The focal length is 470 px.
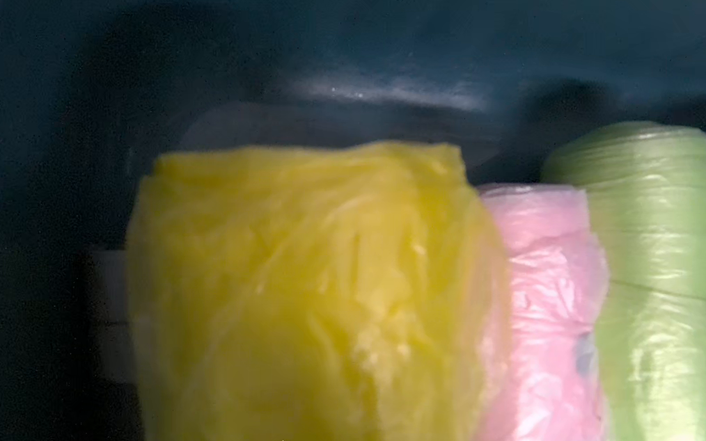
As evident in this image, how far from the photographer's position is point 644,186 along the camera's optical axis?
13.2cm

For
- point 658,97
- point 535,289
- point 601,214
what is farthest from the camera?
point 658,97

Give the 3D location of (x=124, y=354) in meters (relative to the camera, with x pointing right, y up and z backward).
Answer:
(-0.048, -0.027, -0.093)

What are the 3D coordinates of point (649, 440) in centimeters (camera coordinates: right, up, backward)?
(7.9, -5.6, -12.7)

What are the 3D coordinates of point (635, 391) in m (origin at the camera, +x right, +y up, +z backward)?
(0.075, -0.044, -0.129)

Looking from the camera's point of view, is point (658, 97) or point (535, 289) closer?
point (535, 289)

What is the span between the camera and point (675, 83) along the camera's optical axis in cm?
17.8

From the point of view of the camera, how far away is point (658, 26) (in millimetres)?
145

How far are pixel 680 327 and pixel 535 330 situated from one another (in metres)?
0.047

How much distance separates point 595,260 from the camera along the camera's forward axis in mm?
121

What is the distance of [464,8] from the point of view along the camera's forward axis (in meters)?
0.130

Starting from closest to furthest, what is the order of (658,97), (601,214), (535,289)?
(535,289) → (601,214) → (658,97)

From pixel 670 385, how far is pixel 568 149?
0.067 m

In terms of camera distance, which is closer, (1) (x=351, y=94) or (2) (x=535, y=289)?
(2) (x=535, y=289)

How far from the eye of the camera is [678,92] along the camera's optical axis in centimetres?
18.2

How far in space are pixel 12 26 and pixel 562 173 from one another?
0.138 m

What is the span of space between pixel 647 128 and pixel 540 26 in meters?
0.038

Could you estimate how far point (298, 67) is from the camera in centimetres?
13.9

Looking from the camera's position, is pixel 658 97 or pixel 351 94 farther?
pixel 658 97

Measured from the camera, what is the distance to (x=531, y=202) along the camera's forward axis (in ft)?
0.378

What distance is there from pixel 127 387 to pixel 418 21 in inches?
4.40

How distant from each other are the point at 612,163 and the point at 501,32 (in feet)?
0.150

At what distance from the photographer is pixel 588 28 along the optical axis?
143mm
